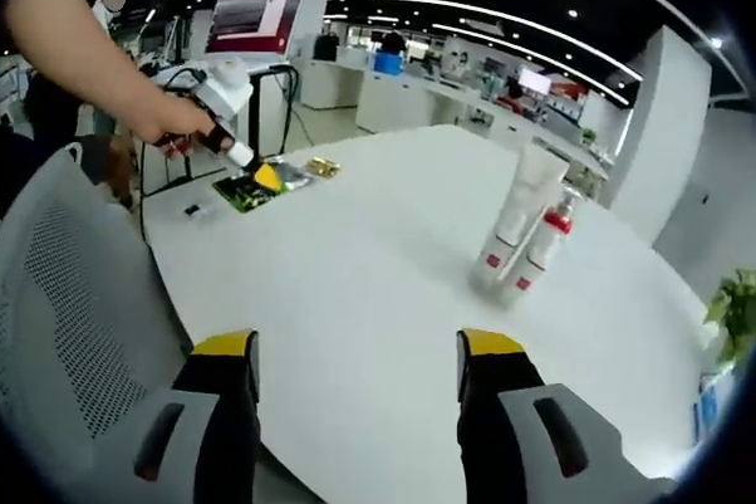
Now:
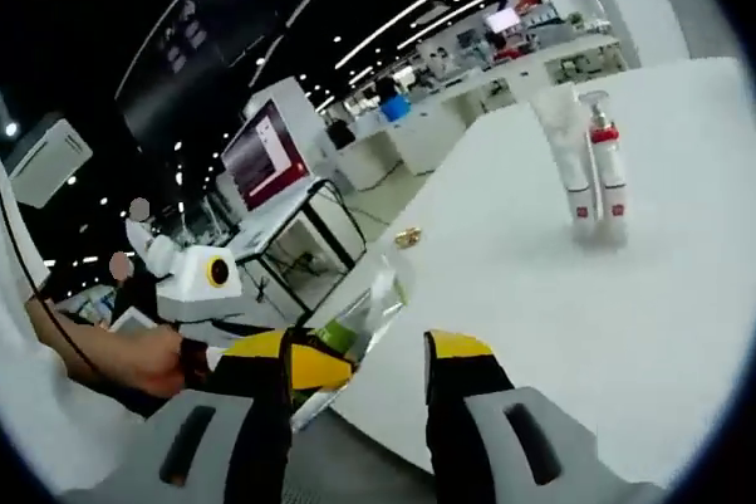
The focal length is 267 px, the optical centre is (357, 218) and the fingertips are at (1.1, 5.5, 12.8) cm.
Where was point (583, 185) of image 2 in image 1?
[512, 241]
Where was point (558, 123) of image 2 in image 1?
[531, 181]
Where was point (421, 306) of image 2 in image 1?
[290, 223]
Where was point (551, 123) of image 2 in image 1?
[526, 177]
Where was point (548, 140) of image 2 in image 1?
[511, 185]
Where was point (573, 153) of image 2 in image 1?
[524, 211]
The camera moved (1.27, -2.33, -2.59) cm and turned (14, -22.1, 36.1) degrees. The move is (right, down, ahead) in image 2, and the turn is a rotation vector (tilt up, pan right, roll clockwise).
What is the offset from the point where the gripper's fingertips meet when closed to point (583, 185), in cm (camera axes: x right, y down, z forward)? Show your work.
In image 1: (512, 241)
Lens distortion: too large to triangulate
Estimated depth ≈ 19.9 cm
Right of the camera ≈ 23.2 cm
Down from the camera ≈ -3.4 cm
From the fingertips = (right, down, depth) − fingertips = (23.2, -3.4, 19.9) − (1.1, 5.5, 12.8) = (22.1, -8.9, 7.1) cm
Between the fingers? no
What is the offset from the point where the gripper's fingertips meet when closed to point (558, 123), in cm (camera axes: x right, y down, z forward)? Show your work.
In image 1: (531, 181)
Lens distortion: too large to triangulate
Estimated depth ≈ 21.2 cm
Right of the camera ≈ 21.5 cm
Down from the camera ≈ -10.1 cm
From the fingertips = (right, down, depth) − fingertips = (21.5, -10.1, 21.2) − (1.1, 5.5, 12.8) = (20.4, -15.6, 8.4) cm
Between the fingers? no
